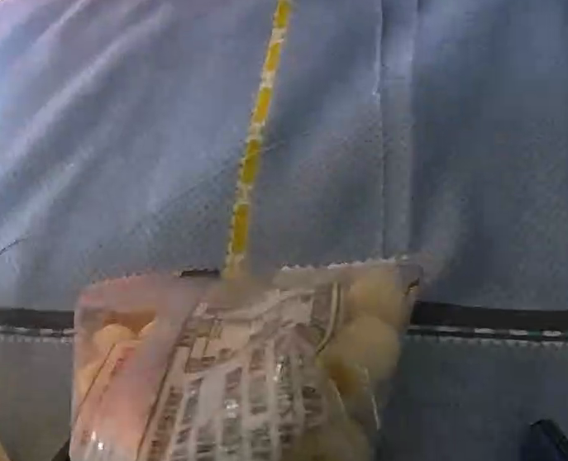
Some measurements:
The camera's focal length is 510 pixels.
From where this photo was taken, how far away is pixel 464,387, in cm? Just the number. 9.3
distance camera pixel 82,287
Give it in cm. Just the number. 11.4
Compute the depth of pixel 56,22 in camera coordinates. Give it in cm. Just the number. 16.2
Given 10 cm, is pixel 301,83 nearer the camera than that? no
